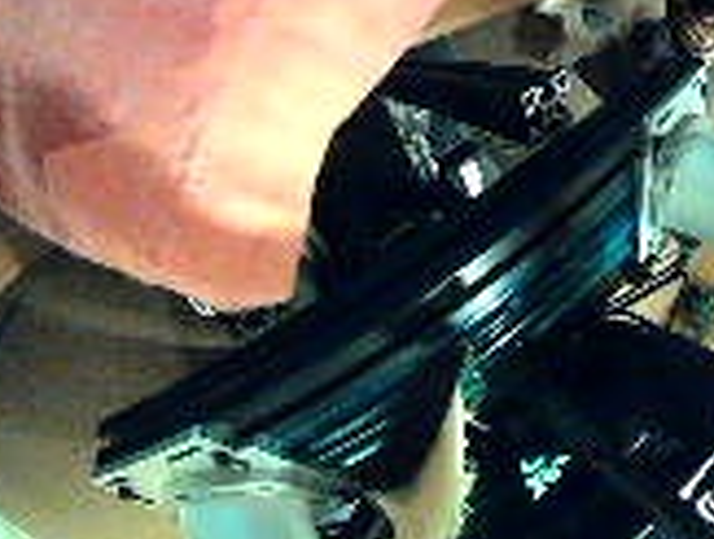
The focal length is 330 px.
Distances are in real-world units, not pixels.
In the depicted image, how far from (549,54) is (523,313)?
39.74 inches

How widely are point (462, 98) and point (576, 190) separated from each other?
12.4 centimetres

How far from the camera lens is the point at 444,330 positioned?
0.651ft

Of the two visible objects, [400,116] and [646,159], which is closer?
[646,159]

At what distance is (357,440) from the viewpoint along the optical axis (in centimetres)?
23.8

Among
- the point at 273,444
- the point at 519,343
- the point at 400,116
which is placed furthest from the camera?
the point at 400,116

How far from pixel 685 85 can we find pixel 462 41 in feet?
2.355

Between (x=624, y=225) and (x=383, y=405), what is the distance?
0.236 metres

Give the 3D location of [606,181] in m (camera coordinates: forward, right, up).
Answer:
(0.185, 0.173, 0.051)

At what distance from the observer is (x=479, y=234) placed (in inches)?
7.01

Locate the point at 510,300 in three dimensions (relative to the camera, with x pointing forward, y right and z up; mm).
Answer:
(208, 98, -24)

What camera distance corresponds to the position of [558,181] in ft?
0.560

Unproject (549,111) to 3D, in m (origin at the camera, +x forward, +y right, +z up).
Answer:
(0.185, 0.132, 0.103)

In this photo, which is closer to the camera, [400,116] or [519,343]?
[519,343]

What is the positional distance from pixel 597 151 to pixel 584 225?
0.055 meters

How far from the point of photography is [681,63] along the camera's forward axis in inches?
6.37

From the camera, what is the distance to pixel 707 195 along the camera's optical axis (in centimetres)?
16.3

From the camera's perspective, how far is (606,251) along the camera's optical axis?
0.231 m

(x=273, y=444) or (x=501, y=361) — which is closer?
(x=273, y=444)

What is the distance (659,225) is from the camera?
0.722ft

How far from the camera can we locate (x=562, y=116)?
0.625 ft

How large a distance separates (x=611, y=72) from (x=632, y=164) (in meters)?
0.716

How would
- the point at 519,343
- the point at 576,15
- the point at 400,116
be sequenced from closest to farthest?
the point at 519,343 < the point at 400,116 < the point at 576,15
